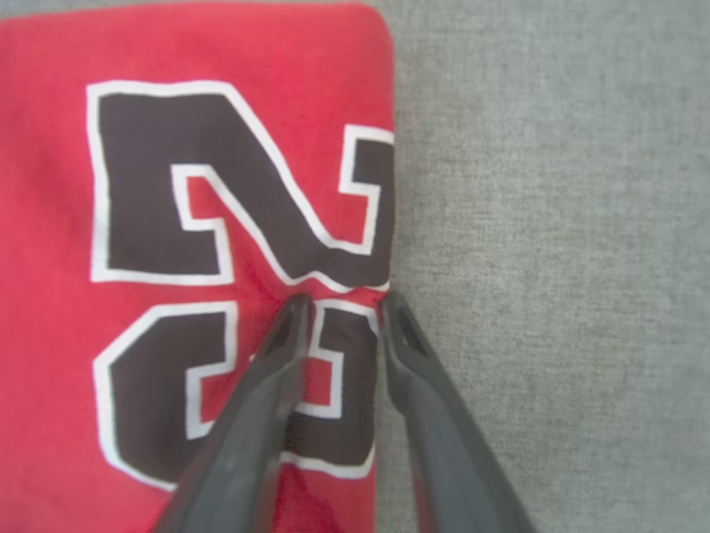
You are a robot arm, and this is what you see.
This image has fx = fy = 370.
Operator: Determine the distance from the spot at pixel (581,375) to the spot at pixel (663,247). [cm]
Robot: 4.0cm
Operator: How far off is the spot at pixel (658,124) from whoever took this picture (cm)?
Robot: 9.5cm
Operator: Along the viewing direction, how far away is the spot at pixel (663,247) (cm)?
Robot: 9.3cm
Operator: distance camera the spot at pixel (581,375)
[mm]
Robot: 94mm
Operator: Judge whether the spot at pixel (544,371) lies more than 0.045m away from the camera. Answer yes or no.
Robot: yes
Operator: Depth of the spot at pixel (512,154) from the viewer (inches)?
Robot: 3.9in
